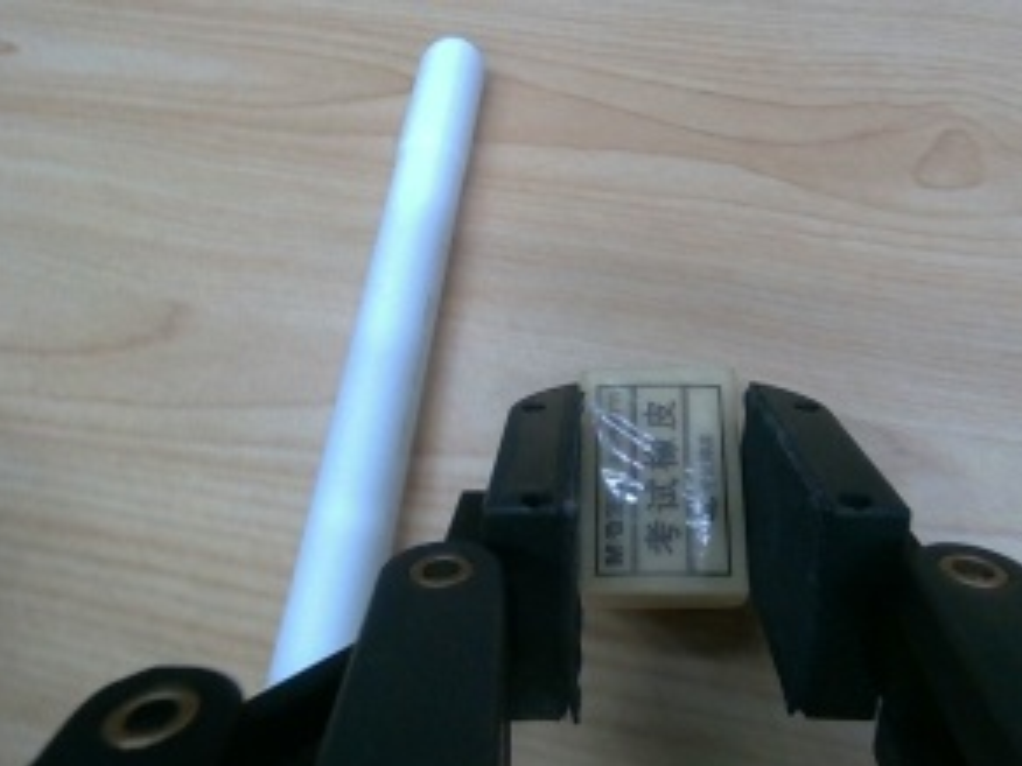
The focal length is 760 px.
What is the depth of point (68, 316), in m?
0.14
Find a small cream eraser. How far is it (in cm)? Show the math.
Location: (663, 554)
Edges: (665, 372), (665, 606)
Size in pixels = 606 − 372 = 234 px
Physical size ≈ 2.9 cm
Distance from the camera = focal length × physical size / size in pixels = 760 × 2.9 / 234 = 9.4 cm
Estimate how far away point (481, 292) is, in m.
0.13
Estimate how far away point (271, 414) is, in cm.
12.8
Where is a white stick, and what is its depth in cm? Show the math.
Location: (369, 445)
Edges: (350, 356), (421, 374)
Size in pixels = √((421 − 350)² + (374 − 356)²) = 73 px
Physical size ≈ 1.1 cm
Distance from the camera = focal length × physical size / size in pixels = 760 × 1.1 / 73 = 11.5 cm
